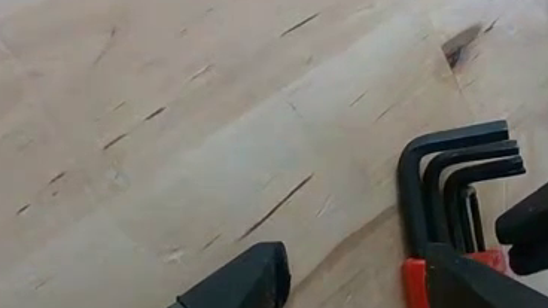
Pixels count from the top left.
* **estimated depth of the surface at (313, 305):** 11 centimeters
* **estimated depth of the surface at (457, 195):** 13 centimeters
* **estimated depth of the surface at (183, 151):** 10 centimeters
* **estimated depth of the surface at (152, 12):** 10 centimeters
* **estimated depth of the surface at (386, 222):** 12 centimeters
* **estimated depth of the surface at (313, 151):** 11 centimeters
